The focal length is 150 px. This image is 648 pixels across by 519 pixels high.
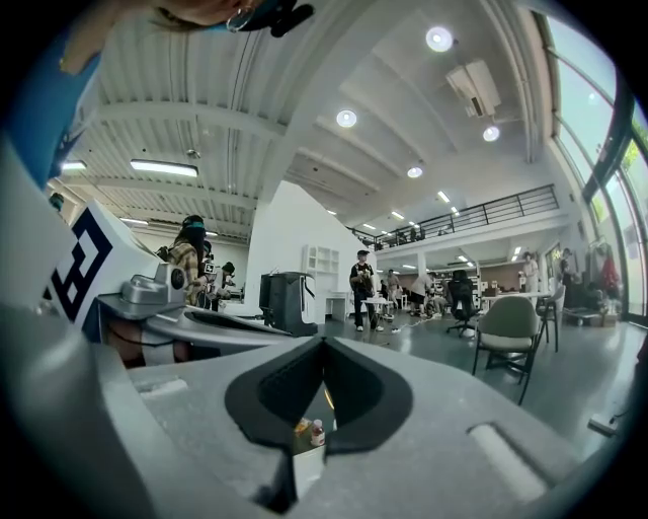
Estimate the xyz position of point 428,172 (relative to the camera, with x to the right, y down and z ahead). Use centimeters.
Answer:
(418.7, -364.6, 505.8)

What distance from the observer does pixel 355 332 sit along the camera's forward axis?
8.778 feet

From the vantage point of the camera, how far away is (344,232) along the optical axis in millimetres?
4607

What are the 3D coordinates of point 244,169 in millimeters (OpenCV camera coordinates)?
(-1287, -1448, 2025)

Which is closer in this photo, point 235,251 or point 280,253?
point 280,253

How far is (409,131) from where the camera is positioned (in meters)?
3.824

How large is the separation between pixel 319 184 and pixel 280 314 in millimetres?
6363

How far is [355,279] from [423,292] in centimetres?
283.8

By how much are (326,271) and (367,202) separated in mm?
5586

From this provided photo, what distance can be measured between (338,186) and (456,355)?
7.374 meters

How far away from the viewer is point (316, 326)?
240.6 cm

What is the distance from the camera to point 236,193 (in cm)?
263.2

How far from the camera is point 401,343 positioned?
2.096 m

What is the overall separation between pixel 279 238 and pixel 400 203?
5658 millimetres

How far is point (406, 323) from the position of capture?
130.19 inches

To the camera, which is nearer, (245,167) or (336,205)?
(245,167)

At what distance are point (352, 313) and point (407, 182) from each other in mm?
6003

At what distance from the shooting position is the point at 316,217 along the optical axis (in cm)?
406.7

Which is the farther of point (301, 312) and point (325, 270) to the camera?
point (325, 270)

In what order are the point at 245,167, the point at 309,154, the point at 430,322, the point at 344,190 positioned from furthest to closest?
the point at 344,190 > the point at 309,154 > the point at 430,322 > the point at 245,167

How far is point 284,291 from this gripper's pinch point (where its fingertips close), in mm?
2205

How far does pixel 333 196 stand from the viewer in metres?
7.467

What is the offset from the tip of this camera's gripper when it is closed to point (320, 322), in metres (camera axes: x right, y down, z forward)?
(-0.123, 1.272, 3.085)

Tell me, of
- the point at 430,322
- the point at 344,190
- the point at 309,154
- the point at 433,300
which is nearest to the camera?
the point at 430,322

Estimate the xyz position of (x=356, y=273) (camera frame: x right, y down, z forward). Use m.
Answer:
(0.620, 0.231, 3.071)

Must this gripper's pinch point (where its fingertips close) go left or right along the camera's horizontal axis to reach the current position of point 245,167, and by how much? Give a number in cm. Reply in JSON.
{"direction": "left", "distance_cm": 123.6}

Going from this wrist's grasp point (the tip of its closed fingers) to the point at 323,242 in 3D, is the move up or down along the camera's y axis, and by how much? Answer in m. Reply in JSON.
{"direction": "up", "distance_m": 0.566}
